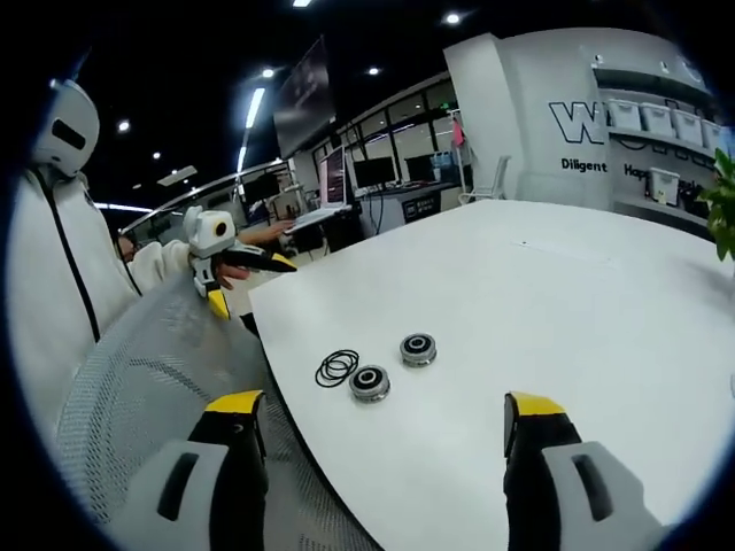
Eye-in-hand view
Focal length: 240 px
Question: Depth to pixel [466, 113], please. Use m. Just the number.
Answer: 2.064

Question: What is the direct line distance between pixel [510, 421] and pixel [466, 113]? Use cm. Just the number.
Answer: 288.6

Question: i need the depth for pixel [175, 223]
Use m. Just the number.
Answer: 3.914

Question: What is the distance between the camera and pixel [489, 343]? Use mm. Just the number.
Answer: 265

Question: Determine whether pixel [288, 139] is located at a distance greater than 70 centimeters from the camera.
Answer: yes

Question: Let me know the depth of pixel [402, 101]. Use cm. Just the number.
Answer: 345.8

